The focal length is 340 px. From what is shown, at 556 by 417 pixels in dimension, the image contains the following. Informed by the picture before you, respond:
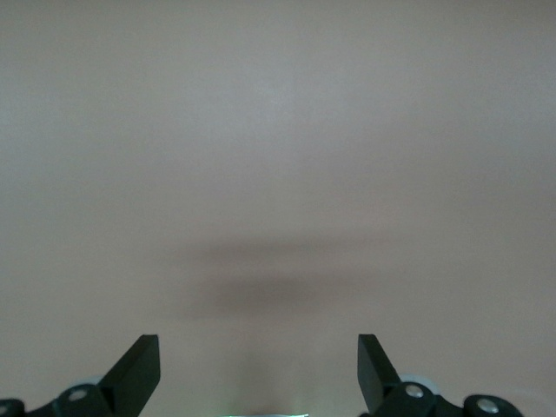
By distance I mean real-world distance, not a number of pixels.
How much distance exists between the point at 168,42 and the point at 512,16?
0.580m

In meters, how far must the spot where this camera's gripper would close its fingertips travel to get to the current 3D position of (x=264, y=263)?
0.468

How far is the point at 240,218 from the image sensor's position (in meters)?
0.617

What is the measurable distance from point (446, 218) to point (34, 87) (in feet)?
2.518

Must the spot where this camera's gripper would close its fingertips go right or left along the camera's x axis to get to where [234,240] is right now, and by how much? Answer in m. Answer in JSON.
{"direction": "left", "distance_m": 0.076}

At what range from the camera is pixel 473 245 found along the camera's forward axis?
0.626 metres

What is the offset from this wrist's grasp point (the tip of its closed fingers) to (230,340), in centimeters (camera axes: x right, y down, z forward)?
(-8.7, 18.9, 49.1)

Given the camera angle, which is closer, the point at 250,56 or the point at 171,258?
the point at 250,56

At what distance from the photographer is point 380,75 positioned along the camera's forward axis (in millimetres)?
577

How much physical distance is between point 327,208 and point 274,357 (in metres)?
0.312

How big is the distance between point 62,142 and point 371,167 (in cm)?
55.3

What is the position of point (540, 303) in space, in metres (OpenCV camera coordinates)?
(0.503, 0.177, 0.645)

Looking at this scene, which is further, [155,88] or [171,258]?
[171,258]

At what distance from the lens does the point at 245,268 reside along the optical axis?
24.88 inches

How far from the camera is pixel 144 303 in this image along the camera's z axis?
64.2 centimetres

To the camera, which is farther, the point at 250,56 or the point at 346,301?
the point at 346,301

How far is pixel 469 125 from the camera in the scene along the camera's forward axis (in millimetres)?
591

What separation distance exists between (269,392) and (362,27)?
70.3cm

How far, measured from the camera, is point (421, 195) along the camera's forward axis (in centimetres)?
61.1

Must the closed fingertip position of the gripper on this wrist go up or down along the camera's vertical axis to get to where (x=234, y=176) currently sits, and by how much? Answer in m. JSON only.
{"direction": "up", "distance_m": 0.126}

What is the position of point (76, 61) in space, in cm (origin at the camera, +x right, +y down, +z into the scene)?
(-35.1, -25.9, 57.1)

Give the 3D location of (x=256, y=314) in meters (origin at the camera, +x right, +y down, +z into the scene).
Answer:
(-0.046, 0.196, 0.647)

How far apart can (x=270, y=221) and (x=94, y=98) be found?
0.375 meters

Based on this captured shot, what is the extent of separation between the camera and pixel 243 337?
2.148 ft

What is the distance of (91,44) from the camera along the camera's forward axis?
56.7 centimetres
